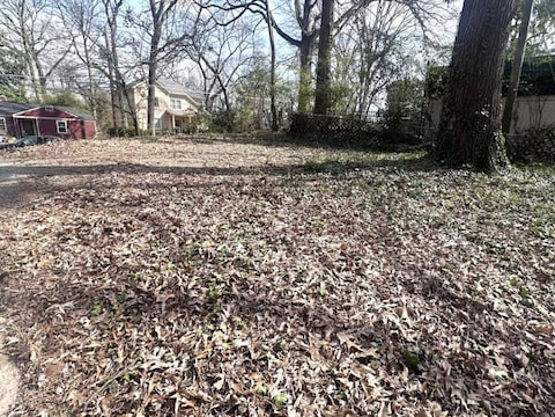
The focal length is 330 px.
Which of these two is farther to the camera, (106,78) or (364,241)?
(106,78)

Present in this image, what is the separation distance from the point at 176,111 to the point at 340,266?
99.5ft

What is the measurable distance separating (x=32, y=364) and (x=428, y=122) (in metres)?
10.8

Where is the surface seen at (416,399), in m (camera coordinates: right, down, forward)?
(0.64, 0.87, 1.46)

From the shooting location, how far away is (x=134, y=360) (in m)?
1.63

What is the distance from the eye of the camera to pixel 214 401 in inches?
56.2

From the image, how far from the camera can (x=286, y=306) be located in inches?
77.8

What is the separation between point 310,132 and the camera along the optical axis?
11.8 metres

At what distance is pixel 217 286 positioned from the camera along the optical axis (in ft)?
6.97

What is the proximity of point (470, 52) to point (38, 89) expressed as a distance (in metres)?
27.7

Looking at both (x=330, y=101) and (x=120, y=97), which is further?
(x=120, y=97)

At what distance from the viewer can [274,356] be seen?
1.65 meters

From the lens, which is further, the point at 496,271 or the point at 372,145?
the point at 372,145

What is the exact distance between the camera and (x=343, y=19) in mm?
12437

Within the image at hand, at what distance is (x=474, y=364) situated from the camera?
161 centimetres

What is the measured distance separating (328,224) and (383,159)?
148 inches

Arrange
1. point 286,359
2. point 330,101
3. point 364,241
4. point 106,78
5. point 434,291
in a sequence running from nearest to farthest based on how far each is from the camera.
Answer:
point 286,359
point 434,291
point 364,241
point 330,101
point 106,78

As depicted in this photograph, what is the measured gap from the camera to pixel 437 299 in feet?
6.78

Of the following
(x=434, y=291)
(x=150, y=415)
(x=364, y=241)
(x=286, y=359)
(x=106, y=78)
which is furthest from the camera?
(x=106, y=78)

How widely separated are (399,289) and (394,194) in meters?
2.07

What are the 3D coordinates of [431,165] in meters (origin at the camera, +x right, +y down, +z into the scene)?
(2.52, -0.71, 5.20)

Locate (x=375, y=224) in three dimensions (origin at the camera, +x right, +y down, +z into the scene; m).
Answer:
(0.97, 0.15, 3.17)

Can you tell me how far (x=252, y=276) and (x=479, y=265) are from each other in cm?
172
